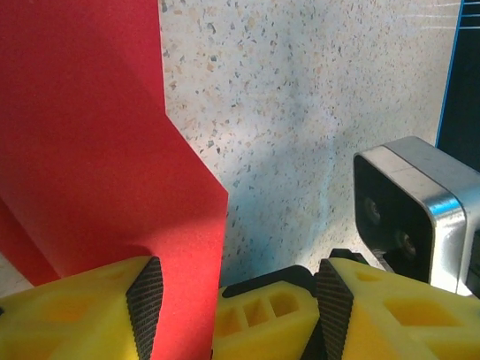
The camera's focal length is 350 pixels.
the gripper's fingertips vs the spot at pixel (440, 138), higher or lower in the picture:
lower
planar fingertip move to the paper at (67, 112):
4 cm left, 4 cm up
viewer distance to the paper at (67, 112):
8 cm
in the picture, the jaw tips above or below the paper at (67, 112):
below
